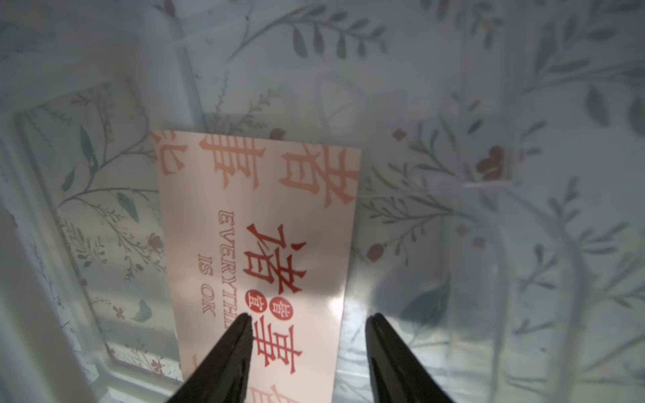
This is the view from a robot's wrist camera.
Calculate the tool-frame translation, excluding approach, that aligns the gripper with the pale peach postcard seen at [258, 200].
left by 25 mm; up by 42 mm
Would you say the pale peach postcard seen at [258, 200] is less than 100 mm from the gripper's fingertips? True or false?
true
